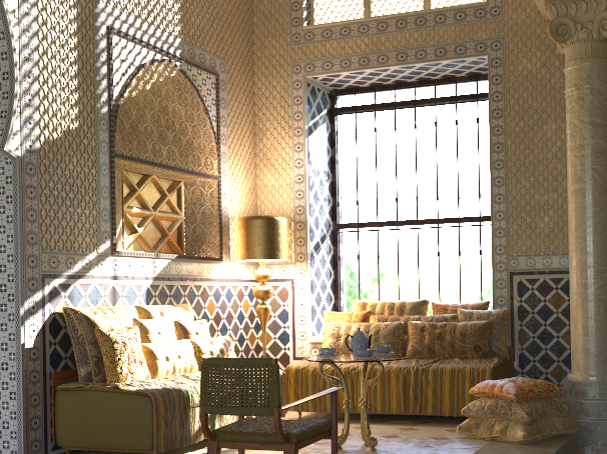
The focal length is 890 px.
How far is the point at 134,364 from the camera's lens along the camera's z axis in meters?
9.50

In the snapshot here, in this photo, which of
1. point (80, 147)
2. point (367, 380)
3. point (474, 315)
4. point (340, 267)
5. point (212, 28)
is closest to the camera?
point (367, 380)

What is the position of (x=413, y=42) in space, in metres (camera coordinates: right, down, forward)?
(1.58, -2.64, 12.86)

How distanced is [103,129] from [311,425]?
17.2ft

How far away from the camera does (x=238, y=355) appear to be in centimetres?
1304

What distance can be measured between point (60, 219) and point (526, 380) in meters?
5.41

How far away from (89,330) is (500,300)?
5573mm

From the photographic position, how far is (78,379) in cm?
977

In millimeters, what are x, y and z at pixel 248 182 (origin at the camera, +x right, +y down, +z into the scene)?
(-812, -664, 13624)

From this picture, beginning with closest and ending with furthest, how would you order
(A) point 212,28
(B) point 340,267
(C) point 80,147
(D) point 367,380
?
(D) point 367,380
(C) point 80,147
(A) point 212,28
(B) point 340,267

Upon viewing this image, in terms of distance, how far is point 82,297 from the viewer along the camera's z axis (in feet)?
32.9

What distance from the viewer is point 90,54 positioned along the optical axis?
1046cm

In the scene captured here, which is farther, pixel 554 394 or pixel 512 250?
pixel 512 250

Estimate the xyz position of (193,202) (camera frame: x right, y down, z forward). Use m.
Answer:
(-1.51, -0.33, 12.55)

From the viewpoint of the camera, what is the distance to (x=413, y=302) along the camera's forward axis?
40.6ft

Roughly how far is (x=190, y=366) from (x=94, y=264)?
1591 mm

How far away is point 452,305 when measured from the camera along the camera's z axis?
12.2m

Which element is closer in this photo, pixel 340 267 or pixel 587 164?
pixel 587 164

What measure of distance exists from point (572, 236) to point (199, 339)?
4.80 meters

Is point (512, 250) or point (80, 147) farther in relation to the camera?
point (512, 250)

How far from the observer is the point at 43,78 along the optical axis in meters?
9.73

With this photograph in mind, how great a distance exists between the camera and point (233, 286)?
13.0m

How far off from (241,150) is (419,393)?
4.69 meters
